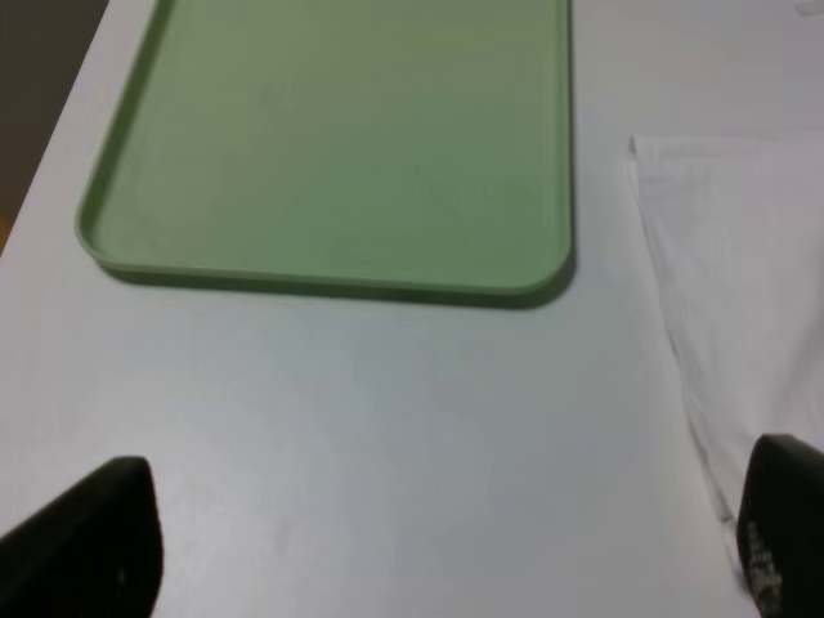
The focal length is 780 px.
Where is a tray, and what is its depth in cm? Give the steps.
Location: (336, 129)
Opposite edges: (101, 153), (572, 153)
Apparent span = 572 - 101 = 471 px
Real span ≈ 24.0 cm
Distance from the camera = focal length * real span / apparent span = 780 * 24.0 / 471 = 39.7 cm
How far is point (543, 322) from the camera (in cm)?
35.6
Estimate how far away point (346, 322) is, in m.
0.359
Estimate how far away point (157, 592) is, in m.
0.091
